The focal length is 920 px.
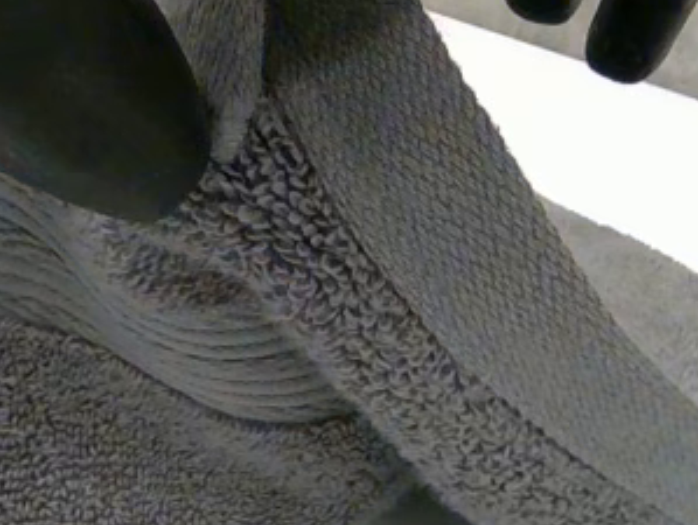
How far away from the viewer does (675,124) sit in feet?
2.195

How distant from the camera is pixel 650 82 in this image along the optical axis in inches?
30.23

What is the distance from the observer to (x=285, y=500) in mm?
203

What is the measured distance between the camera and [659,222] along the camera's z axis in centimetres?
48.1

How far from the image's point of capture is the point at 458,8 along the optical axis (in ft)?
2.826

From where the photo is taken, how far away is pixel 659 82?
30.08 inches

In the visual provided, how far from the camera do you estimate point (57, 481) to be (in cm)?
17.6
